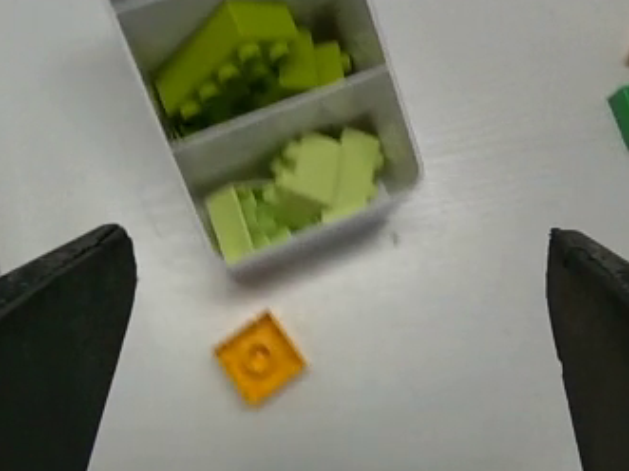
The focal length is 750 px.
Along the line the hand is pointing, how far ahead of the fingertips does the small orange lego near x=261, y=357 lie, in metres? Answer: Around 0.064 metres to go.
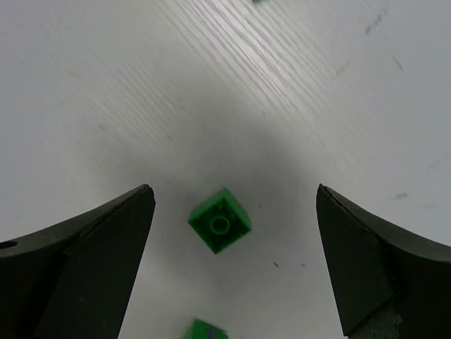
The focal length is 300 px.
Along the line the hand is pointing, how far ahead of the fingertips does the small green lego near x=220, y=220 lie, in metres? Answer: Around 0.017 metres to go.
